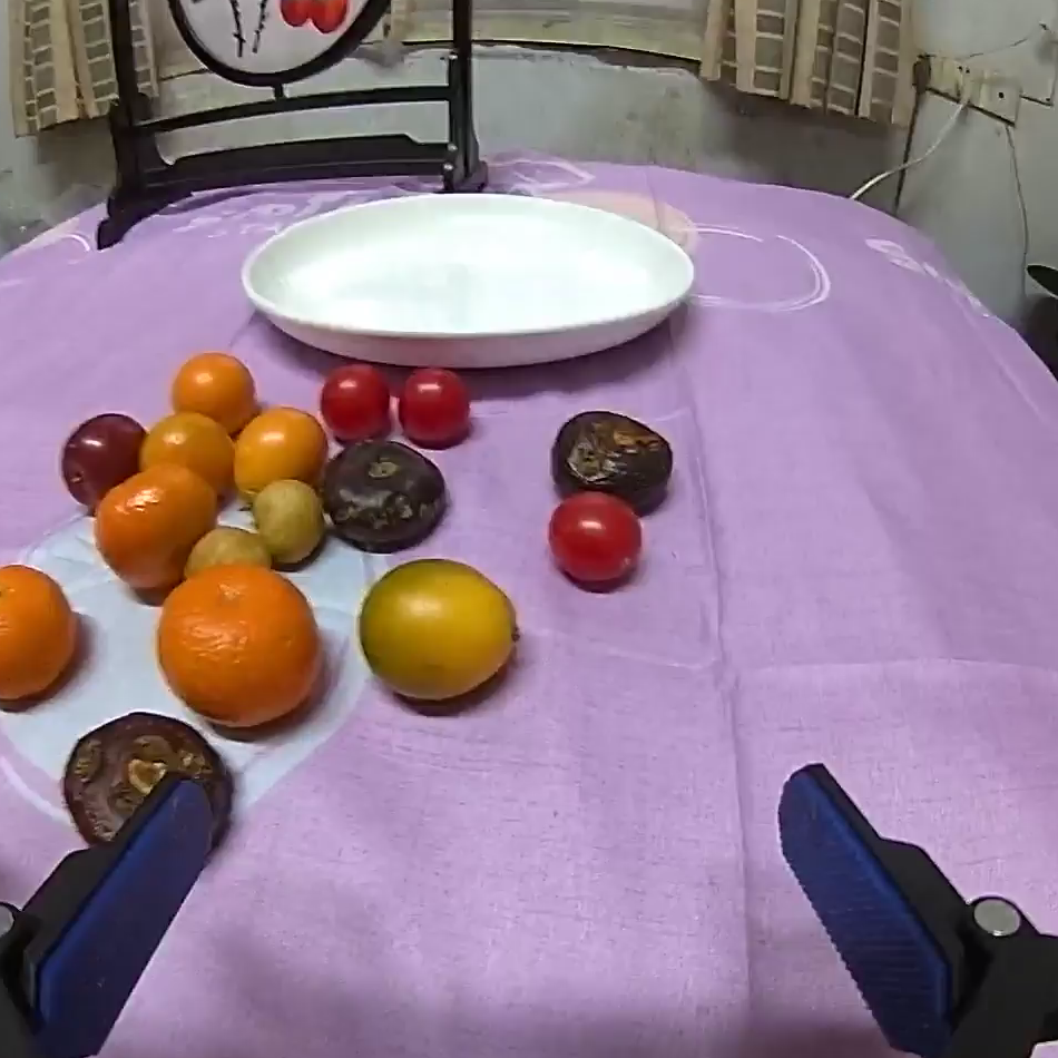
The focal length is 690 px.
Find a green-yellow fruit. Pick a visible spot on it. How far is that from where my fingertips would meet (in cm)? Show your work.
Where the fingertips would meet: at (504, 769), depth ≈ 12.9 cm
Green-yellow fruit: at (436, 628), depth ≈ 16.8 cm
Ahead = object depth − fingertip depth = 16.8 − 12.9 = 3.9 cm
Right of the fingertips ≈ -1.7 cm
Down from the fingertips ≈ -2.5 cm
Total distance = √(ahead² + right² + down²) = √(3.9² + (-1.7)² + (-2.5)²) = 4.9 cm
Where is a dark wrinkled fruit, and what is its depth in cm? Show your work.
Pixel: (380, 488)
Edge pixels: (322, 496), (446, 496)
Size in the image = 446 − 322 = 124 px
Actual size ≈ 4.2 cm
Distance from the camera = focal length × actual size ÷ size in the image = 690 × 4.2 ÷ 124 = 23.4 cm
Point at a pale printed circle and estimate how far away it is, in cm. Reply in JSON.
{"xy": [119, 678], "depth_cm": 18.9}
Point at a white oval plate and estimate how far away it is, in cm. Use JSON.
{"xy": [466, 281], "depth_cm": 38.9}
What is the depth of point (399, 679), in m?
0.171
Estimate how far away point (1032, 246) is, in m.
0.876
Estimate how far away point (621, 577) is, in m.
0.220
